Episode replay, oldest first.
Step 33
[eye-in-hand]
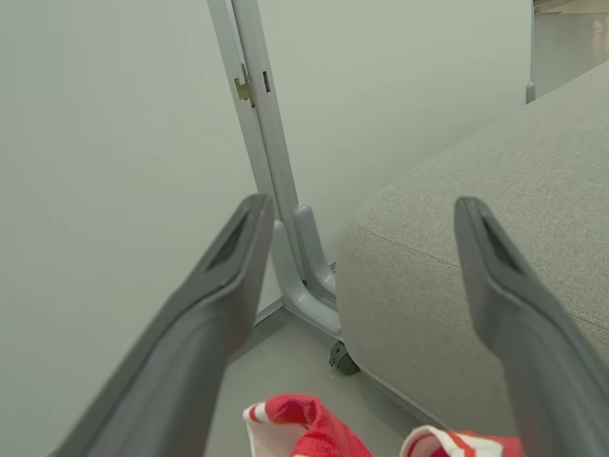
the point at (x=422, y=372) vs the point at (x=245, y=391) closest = The point at (x=422, y=372)
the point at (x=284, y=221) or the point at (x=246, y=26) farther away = The point at (x=284, y=221)
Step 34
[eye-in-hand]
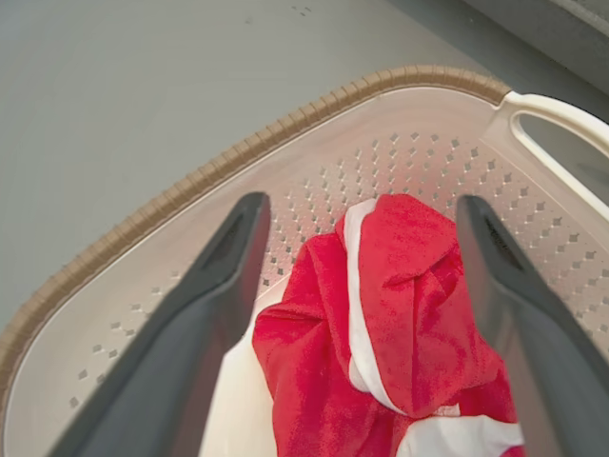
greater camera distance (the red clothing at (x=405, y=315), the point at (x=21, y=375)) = The red clothing at (x=405, y=315)
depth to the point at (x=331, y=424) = 262 mm
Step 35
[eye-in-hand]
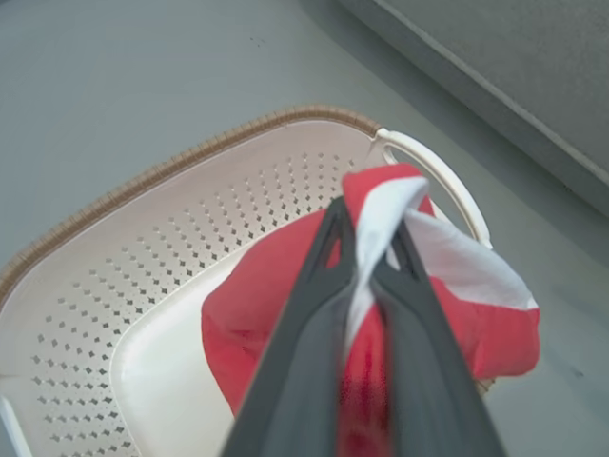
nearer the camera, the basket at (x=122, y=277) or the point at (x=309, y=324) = The point at (x=309, y=324)
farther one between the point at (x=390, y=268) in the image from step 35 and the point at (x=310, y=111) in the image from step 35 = The point at (x=310, y=111) in the image from step 35
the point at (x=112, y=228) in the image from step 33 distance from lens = 677 mm
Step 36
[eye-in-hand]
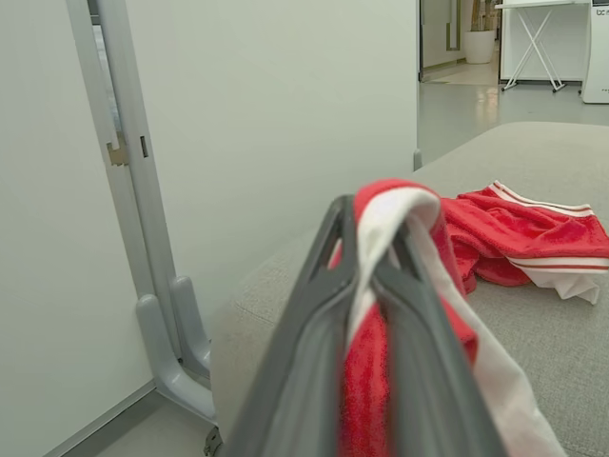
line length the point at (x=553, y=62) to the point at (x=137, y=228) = 3523 mm
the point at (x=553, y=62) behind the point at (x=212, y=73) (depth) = 2450 mm
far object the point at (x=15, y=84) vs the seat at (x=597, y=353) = The point at (x=15, y=84)
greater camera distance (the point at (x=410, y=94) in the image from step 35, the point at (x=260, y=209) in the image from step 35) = The point at (x=410, y=94) in the image from step 35
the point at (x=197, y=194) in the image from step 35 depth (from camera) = 354 mm
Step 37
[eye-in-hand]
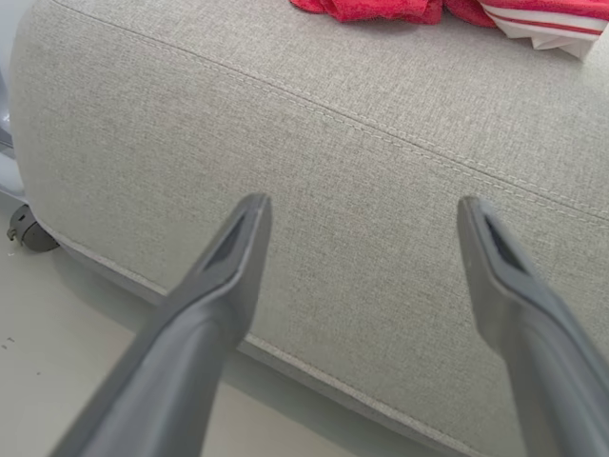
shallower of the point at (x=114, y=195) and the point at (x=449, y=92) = The point at (x=449, y=92)
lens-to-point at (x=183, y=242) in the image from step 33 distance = 752 mm
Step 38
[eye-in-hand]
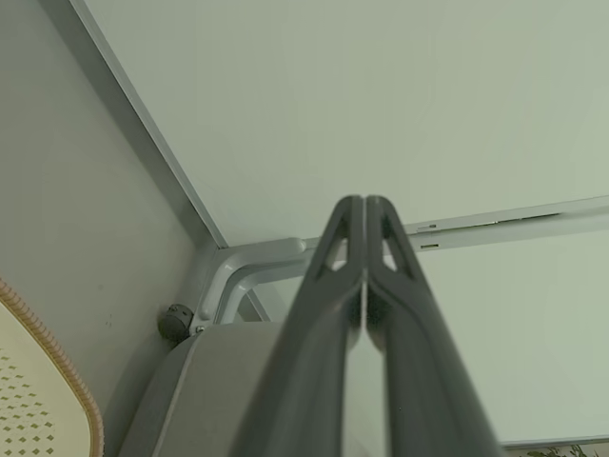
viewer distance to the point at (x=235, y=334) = 781 mm
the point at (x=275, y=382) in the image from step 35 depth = 65 mm
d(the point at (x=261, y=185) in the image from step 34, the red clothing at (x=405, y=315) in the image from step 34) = 105 mm
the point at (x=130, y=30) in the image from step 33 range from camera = 619 mm
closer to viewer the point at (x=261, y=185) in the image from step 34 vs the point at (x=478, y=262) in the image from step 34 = The point at (x=478, y=262) in the image from step 34
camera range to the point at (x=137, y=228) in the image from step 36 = 779 mm
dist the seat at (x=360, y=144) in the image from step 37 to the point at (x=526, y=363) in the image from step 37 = 217 mm
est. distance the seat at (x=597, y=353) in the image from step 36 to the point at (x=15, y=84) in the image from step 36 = 721 mm
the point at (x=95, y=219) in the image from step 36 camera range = 720 mm
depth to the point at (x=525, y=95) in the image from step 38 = 646 mm
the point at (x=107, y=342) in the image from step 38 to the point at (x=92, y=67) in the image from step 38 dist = 427 mm
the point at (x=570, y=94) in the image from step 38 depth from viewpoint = 636 mm
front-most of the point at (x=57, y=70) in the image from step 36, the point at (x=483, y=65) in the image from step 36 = The point at (x=57, y=70) in the image from step 36
